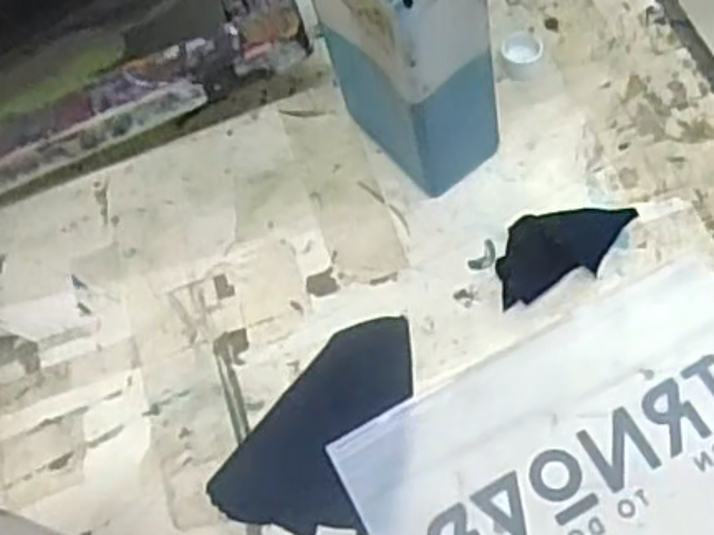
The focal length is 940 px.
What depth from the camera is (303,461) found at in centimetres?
53.8

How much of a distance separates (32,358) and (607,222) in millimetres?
363

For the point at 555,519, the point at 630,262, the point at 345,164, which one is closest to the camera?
the point at 555,519

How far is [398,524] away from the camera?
516 millimetres

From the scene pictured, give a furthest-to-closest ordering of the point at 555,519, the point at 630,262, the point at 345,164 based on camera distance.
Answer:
the point at 345,164 → the point at 630,262 → the point at 555,519

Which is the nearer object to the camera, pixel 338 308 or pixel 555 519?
pixel 555 519

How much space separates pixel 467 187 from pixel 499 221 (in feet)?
0.11

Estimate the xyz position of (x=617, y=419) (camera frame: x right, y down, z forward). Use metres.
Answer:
(0.146, 0.086, 0.521)

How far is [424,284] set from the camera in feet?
1.90

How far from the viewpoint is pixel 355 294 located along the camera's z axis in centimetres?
58.3

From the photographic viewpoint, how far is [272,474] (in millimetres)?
541

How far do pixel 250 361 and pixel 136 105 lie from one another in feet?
0.57

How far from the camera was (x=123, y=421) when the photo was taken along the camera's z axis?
1.888 feet

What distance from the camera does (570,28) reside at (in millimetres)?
634

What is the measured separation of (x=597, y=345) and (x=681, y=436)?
69 mm

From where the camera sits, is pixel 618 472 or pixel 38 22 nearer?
pixel 618 472

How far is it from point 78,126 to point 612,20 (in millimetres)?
360

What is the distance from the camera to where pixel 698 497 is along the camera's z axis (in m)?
0.50

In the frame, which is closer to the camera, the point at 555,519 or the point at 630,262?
the point at 555,519

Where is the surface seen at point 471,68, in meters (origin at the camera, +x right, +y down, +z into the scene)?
(0.064, -0.111, 0.517)

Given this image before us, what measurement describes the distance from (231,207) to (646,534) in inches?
12.78

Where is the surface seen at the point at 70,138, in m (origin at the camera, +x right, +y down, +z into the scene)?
(-0.177, -0.081, 0.597)

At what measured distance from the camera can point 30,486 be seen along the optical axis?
56.8 centimetres
